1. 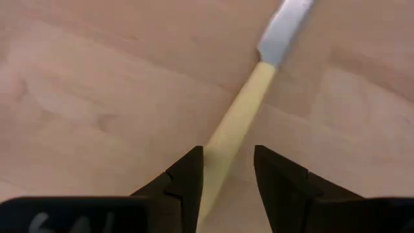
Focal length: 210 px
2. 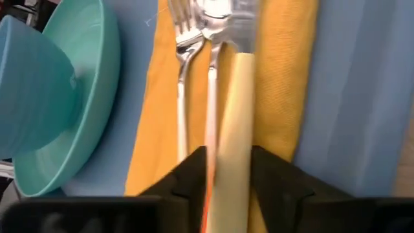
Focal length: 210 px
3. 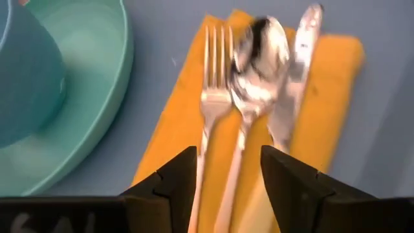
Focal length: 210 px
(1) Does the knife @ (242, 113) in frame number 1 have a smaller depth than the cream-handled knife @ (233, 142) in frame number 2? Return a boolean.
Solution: False
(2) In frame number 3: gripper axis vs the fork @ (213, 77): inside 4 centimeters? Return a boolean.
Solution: True
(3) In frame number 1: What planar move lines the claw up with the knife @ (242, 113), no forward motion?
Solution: Right 0.8 centimeters, up 1.8 centimeters.
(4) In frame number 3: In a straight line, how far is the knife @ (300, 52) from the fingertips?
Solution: 8.6 centimeters.
